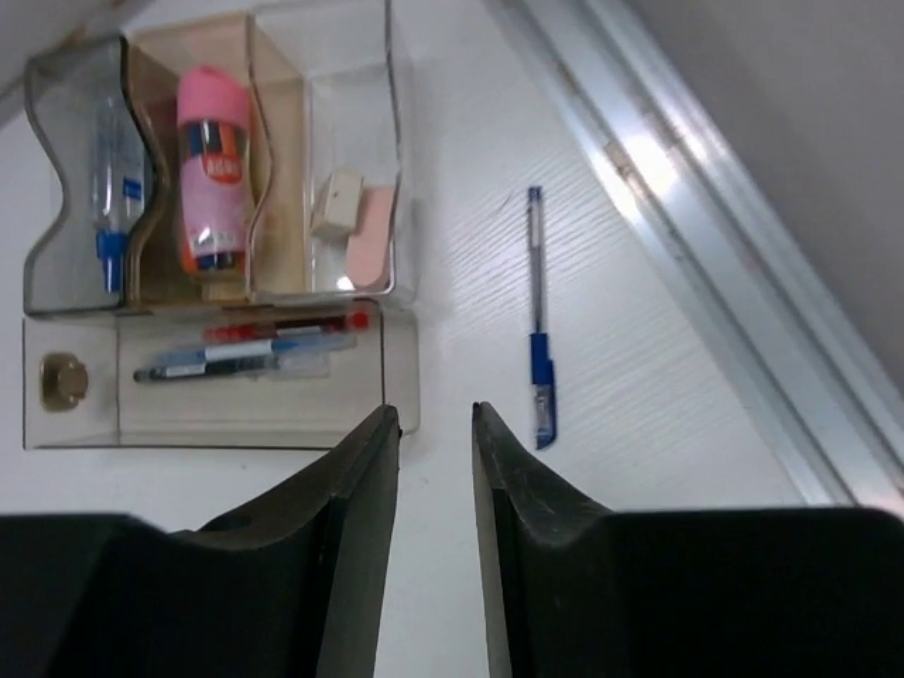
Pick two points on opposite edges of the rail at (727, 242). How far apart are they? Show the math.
True size ~ 7.0 cm
Edge pixels: (665, 281), (776, 213)
Size in the image = sqrt((776 - 665)**2 + (281 - 213)**2) = 130 px
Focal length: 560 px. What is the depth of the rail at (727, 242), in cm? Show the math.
Distance from the camera = focal length * true size / size in the image = 560 * 7.0 / 130 = 30.2 cm
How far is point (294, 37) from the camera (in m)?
0.332
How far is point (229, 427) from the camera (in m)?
0.362
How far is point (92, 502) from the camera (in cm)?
38.6
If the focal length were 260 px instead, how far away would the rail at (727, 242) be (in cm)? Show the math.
Distance from the camera = focal length * true size / size in the image = 260 * 7.0 / 130 = 14.0 cm
